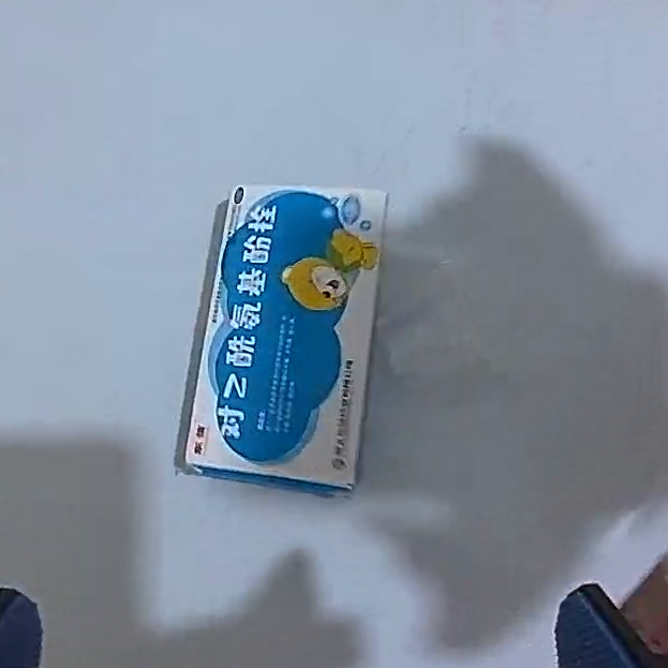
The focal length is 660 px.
[request] Tell me the width of the box at (287, 323) in the real world. (in m)
[reply] Close to 0.060 meters.
[request] how big is the box at (287, 323) lengthwise
(in m)
[reply] close to 0.110 meters
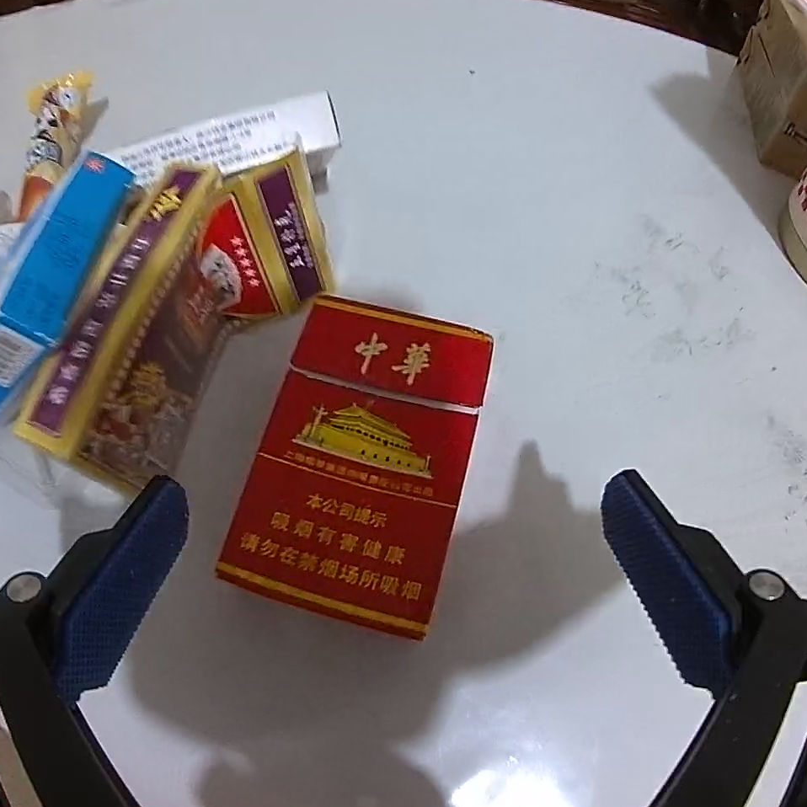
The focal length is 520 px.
[request] Tell me the width of the red cigarette pack at (344, 518) in the real world. (in m)
[reply] Close to 0.053 meters.
